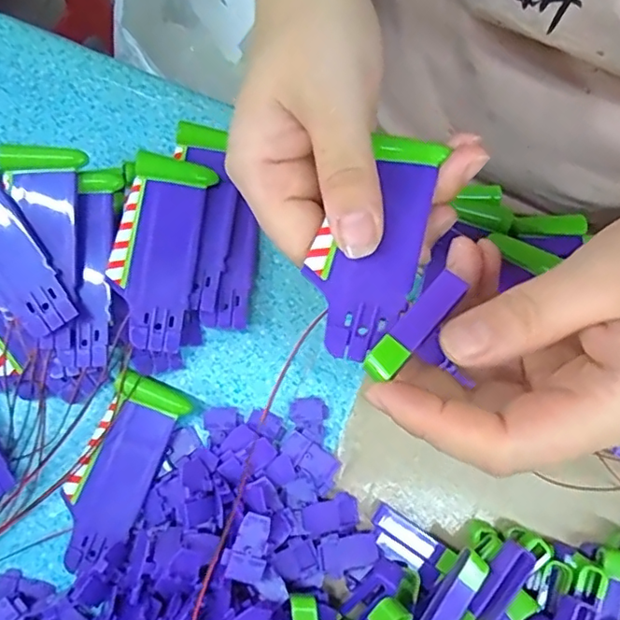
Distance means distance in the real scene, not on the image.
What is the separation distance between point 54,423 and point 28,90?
0.174 m

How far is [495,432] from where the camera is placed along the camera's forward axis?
0.510 ft

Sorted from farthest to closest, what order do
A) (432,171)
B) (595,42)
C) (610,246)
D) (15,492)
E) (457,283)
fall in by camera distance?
(15,492) > (595,42) > (432,171) > (457,283) > (610,246)

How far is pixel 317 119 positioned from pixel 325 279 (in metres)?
0.053

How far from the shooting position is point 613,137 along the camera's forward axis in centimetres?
28.1

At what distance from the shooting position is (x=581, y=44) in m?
0.235

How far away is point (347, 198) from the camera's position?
7.52 inches

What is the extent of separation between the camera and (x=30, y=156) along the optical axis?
250mm

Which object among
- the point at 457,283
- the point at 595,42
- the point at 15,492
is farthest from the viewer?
the point at 15,492

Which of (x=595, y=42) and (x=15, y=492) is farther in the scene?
(x=15, y=492)

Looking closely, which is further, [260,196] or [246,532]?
[246,532]

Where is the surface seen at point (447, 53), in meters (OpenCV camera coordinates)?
(0.073, -0.135, 0.297)

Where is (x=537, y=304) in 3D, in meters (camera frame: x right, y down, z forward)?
(0.068, -0.002, 0.169)

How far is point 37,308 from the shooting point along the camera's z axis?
24.7 cm

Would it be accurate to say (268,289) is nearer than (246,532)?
No

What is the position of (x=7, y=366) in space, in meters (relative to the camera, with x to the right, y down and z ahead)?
(-0.138, 0.026, 0.258)

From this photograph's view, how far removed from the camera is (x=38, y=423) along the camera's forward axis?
0.265m

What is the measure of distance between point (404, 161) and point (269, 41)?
2.50 inches

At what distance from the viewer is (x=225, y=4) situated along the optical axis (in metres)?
0.747

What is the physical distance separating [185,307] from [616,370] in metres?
0.178

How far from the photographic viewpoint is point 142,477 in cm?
25.5

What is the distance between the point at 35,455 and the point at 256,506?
10.8cm

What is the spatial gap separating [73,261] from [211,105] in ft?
0.369
